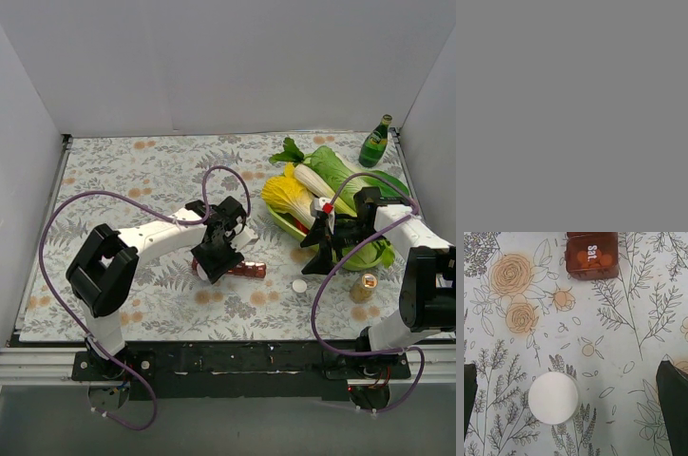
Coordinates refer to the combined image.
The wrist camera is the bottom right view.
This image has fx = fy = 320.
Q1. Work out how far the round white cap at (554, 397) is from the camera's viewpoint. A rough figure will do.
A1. 24 cm

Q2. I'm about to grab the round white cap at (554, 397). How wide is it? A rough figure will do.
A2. 4 cm

